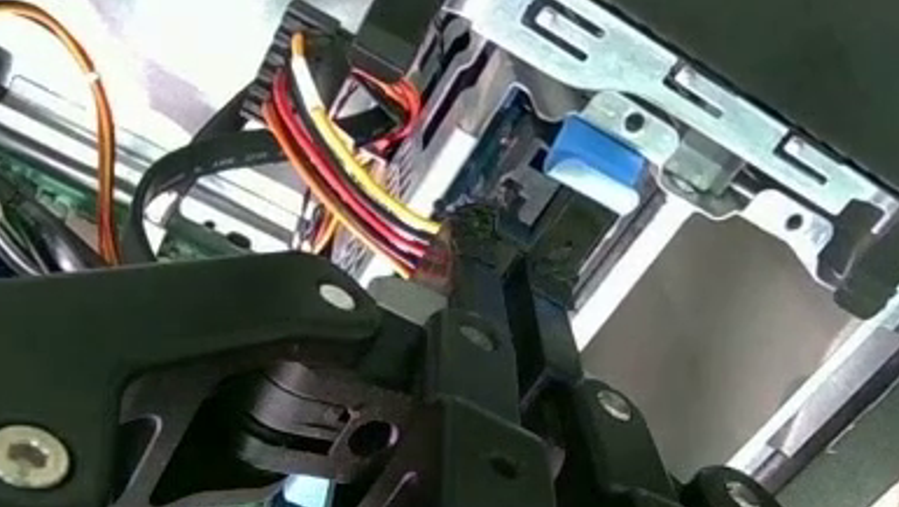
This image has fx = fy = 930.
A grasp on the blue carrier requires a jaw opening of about 1 centimetre.
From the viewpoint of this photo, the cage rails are 14 centimetres away.
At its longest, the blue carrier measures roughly 2 centimetres.
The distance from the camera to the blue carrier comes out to 15 centimetres.
